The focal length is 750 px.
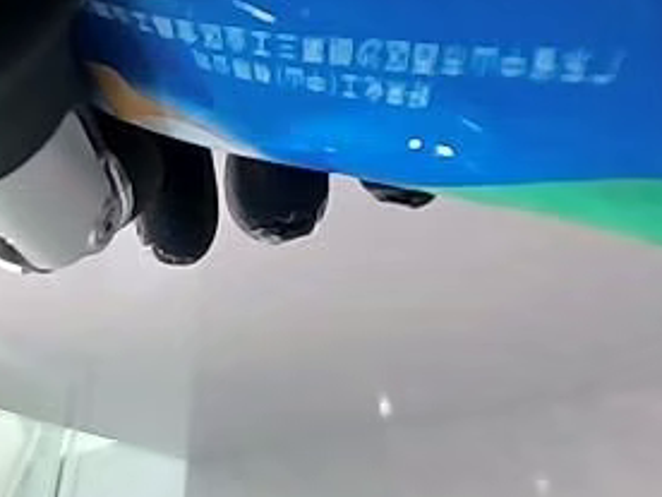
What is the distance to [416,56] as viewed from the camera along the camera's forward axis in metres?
0.072

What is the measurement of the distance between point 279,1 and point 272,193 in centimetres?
6.5

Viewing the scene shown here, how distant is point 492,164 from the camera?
0.078m

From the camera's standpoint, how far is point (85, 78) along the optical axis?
8.4 cm

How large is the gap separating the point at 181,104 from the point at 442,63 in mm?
31

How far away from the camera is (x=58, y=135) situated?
3.36 inches

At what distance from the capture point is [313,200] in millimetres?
136

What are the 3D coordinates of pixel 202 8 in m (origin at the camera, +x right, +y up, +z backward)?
(-0.013, 0.025, -0.075)

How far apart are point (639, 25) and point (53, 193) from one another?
6.8cm

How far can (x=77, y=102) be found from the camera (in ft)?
0.281

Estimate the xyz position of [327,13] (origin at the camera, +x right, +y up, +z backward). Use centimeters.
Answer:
(0.0, 2.3, -7.2)

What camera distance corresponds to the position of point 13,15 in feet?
0.206

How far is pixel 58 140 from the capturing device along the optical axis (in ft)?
0.283

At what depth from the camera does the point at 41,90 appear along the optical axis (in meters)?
0.076

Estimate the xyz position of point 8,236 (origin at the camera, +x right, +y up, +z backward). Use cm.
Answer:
(-4.5, 0.1, -10.1)
